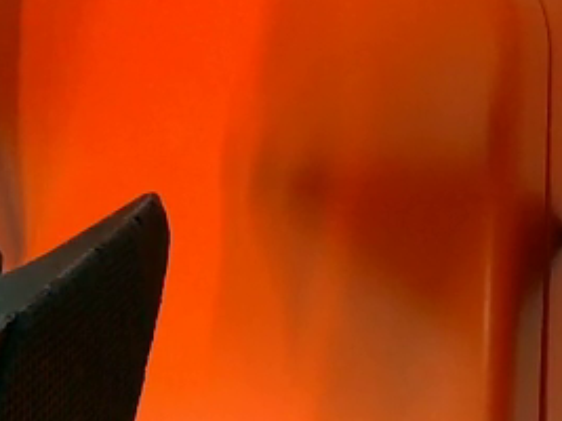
Camera-to-surface at [451, 331] range? (in centimeters) No need to be exact.
=> approx. 13 cm
From where this photo was taken, how far away is the surface at [102, 114]? (in centimeters) No need to be exact.
=> approx. 19 cm
Check: the surface at [297, 354] nearer than 34 cm to camera? (Y/N)
=> Y
Does the surface at [480, 7] appear closer to the camera than the surface at [104, 53] in this picture? (Y/N)
=> Y
